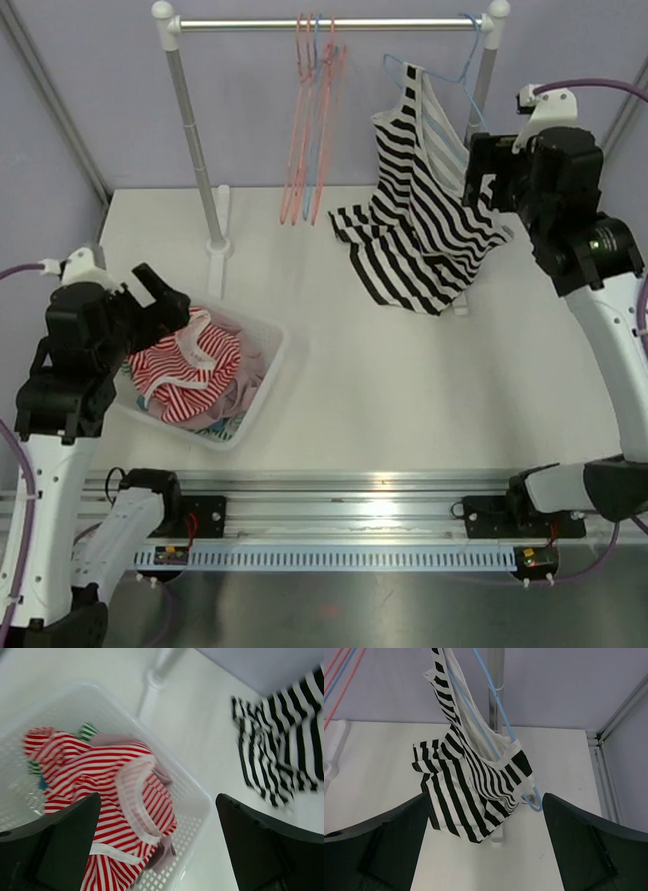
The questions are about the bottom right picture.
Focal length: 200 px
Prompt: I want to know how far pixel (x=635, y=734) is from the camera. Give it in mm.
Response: 538 millimetres

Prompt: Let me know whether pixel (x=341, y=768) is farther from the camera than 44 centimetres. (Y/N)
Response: Y

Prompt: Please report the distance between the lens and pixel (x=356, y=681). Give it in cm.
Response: 54 centimetres

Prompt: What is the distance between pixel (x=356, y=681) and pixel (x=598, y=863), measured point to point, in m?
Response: 0.68 metres

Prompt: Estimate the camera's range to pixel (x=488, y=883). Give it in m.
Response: 0.47 metres

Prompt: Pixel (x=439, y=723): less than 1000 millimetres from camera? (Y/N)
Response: Y

